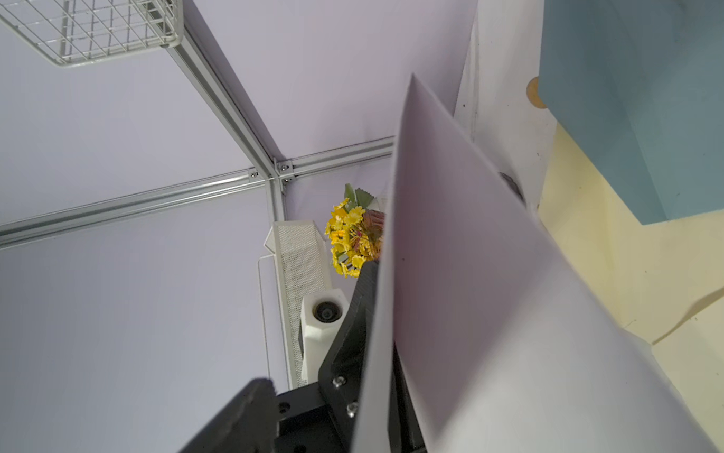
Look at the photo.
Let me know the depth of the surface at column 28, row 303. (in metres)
Somewhere near 0.764 m.

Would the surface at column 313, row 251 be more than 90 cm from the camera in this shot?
No.

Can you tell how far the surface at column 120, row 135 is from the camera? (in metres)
It's roughly 0.603 m from the lens.

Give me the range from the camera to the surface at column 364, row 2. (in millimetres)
That's 453 mm.

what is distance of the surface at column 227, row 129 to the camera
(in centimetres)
It's about 59.4 cm away.

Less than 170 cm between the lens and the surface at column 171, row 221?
Yes.

